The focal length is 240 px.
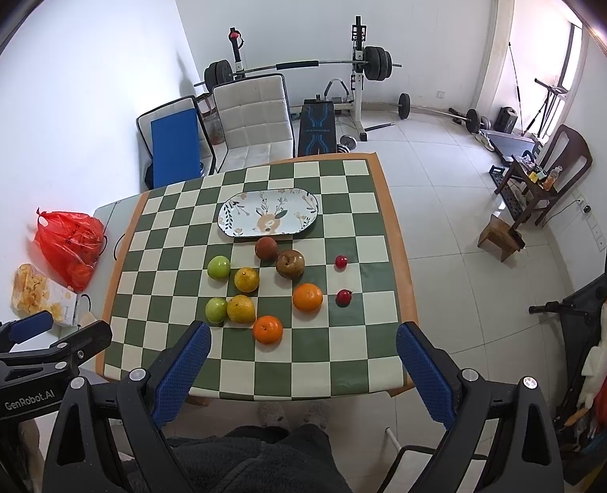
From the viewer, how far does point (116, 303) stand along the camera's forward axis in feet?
1.86

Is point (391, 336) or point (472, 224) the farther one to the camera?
point (472, 224)

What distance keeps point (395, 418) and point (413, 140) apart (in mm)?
2216

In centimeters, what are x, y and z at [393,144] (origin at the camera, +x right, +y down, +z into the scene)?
(80.1, -92.1, 193.8)

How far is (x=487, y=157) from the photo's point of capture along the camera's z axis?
1839mm

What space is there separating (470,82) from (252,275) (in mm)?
3062

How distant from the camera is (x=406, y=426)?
0.87 meters

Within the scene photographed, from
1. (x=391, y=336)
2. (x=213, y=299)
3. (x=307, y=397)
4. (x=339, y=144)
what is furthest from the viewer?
(x=339, y=144)

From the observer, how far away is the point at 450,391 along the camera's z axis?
6.8cm

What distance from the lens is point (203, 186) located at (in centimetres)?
76.9

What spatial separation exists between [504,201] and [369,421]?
1.98 metres

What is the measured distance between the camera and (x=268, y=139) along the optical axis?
4.332ft

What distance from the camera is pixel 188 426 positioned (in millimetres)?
913

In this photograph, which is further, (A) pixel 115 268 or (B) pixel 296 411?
(B) pixel 296 411

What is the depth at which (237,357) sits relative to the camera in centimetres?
48.0

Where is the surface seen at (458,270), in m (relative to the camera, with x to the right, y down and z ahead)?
(0.962, 0.142, 1.279)

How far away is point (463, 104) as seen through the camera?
2062 mm

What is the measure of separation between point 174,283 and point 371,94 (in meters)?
2.54

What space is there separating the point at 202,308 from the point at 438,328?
1.18 m

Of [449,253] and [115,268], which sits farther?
[449,253]

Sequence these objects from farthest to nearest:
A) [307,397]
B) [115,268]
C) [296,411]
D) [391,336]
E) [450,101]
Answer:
[450,101]
[296,411]
[115,268]
[391,336]
[307,397]

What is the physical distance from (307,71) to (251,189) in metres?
1.88

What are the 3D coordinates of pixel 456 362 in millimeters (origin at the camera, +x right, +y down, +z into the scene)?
(831, 616, 1005)
